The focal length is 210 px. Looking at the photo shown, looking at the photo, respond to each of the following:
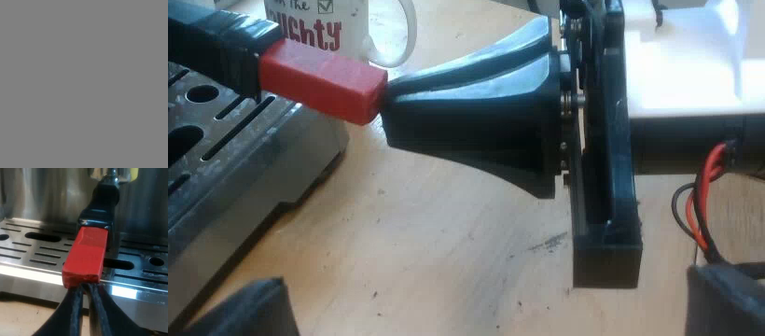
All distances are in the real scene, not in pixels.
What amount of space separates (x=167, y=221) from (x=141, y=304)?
0.14 metres

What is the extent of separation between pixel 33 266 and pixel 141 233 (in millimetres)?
168

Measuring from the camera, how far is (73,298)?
9.6cm

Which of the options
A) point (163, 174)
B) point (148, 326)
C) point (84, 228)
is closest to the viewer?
point (84, 228)

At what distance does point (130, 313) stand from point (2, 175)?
267 millimetres

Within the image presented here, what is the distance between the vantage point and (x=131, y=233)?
0.33 meters

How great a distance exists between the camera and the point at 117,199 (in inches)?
8.06

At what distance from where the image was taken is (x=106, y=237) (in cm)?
14.4

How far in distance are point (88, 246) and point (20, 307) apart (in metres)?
0.18

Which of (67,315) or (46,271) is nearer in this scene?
(67,315)

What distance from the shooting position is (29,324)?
0.26 metres

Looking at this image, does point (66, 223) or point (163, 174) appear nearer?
point (163, 174)

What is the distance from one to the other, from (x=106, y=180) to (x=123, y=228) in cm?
13.0

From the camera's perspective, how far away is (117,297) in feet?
0.76

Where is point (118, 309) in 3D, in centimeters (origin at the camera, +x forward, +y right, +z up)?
(8.6, 1.4, -2.3)

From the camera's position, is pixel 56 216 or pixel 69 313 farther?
pixel 56 216

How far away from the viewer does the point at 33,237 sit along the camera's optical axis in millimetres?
320

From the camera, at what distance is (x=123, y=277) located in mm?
252

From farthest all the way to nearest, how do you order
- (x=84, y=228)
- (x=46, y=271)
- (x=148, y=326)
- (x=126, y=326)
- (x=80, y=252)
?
(x=46, y=271) > (x=148, y=326) > (x=84, y=228) > (x=80, y=252) > (x=126, y=326)

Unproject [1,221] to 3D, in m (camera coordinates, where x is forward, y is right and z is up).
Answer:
(0.359, -0.136, 0.051)

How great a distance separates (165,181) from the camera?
28.5cm

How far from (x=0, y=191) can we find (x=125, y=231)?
0.668 ft

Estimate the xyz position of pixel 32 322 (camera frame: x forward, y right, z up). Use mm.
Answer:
(261, -63, -87)
